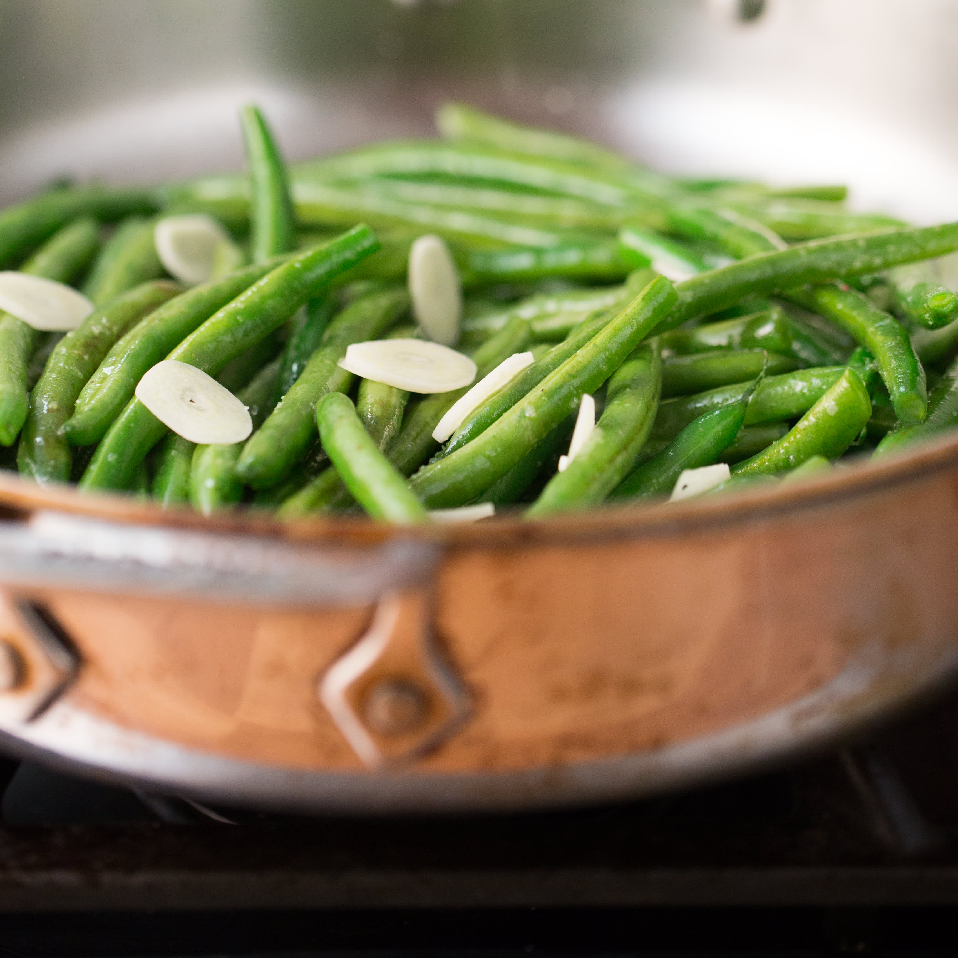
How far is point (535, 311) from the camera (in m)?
0.81
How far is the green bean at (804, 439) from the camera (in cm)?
75.2
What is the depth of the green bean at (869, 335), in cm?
77.3
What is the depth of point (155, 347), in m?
0.78
